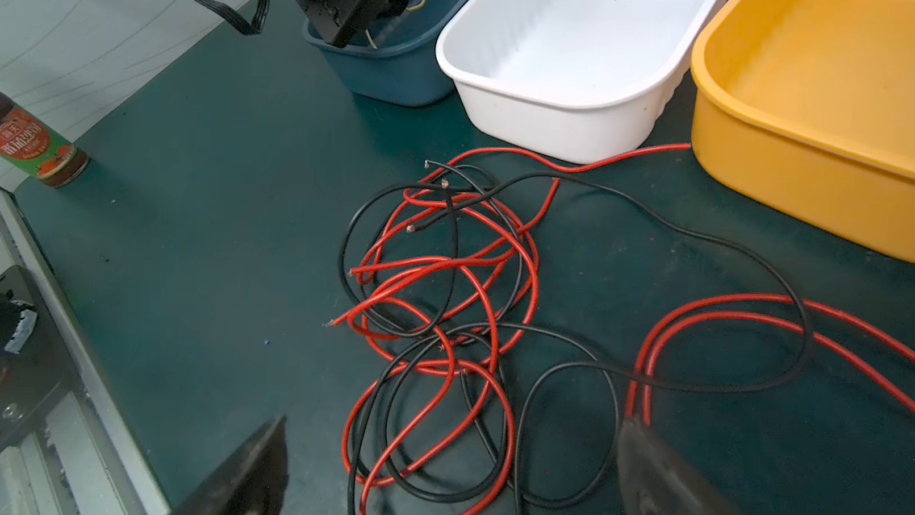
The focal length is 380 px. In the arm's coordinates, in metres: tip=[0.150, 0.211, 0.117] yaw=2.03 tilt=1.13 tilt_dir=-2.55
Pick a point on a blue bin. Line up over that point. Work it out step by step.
Blue bin: pixel (393, 73)
Going straight down, the gripper lands at: (511, 481)
Gap right in the picture ≈ -0.065 m
Gap up in the picture ≈ 0.265 m
Picture right, in the arm's axes = (cos(yaw), sin(yaw)) = (cos(2.03), sin(2.03)) = (-0.443, 0.896)
Picture up, in the arm's axes = (-sin(yaw), cos(yaw)) = (-0.896, -0.443)
Move = gap right · picture right + gap up · picture up = -0.065 · (-0.443, 0.896) + 0.265 · (-0.896, -0.443) = (-0.209, -0.176) m
Goal = tip + move = (0.150, 0.211) + (-0.209, -0.176) = (-0.059, 0.035) m
Distance to move = √((-0.209)² + (-0.176)²) = 0.273 m
Lined up before the move (within 0.02 m)? 0.273 ≥ 0.02, so no
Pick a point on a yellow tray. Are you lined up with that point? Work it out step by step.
Yellow tray: pixel (836, 54)
Going straight down, the gripper lands at: (511, 481)
Gap right in the picture ≈ 0.240 m
Gap up in the picture ≈ 0.218 m
Picture right, in the arm's axes = (cos(yaw), sin(yaw)) = (cos(2.03), sin(2.03)) = (-0.443, 0.896)
Picture up, in the arm's axes = (-sin(yaw), cos(yaw)) = (-0.896, -0.443)
Move = gap right · picture right + gap up · picture up = 0.240 · (-0.443, 0.896) + 0.218 · (-0.896, -0.443) = (-0.302, 0.118) m
Goal = tip + move = (0.150, 0.211) + (-0.302, 0.118) = (-0.152, 0.329) m
Distance to move = √((-0.302)² + 0.118²) = 0.324 m
Lined up (within 0.02 m)? 0.324 ≥ 0.02, so no
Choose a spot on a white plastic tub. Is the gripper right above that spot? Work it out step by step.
White plastic tub: pixel (564, 52)
Going straight down, the gripper lands at: (511, 481)
Gap right in the picture ≈ 0.076 m
Gap up in the picture ≈ 0.295 m
Picture right, in the arm's axes = (cos(yaw), sin(yaw)) = (cos(2.03), sin(2.03)) = (-0.443, 0.896)
Picture up, in the arm's axes = (-sin(yaw), cos(yaw)) = (-0.896, -0.443)
Move = gap right · picture right + gap up · picture up = 0.076 · (-0.443, 0.896) + 0.295 · (-0.896, -0.443) = (-0.298, -0.063) m
Goal = tip + move = (0.150, 0.211) + (-0.298, -0.063) = (-0.148, 0.148) m
Distance to move = √((-0.298)² + (-0.063)²) = 0.305 m
Lined up (within 0.02 m)? 0.305 ≥ 0.02, so no
